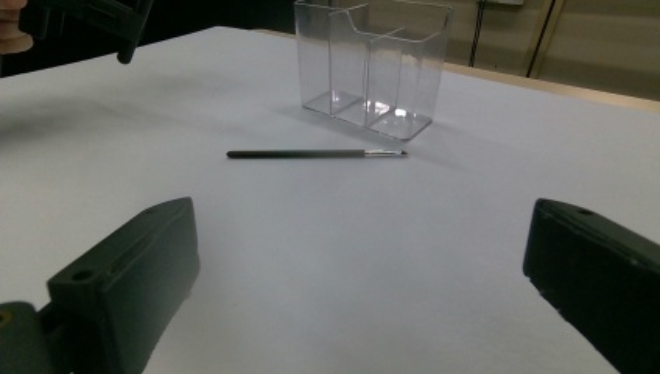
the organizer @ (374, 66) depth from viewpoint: 27.5 centimetres
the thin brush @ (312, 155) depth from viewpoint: 28.0 centimetres
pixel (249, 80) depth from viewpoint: 42.5 centimetres
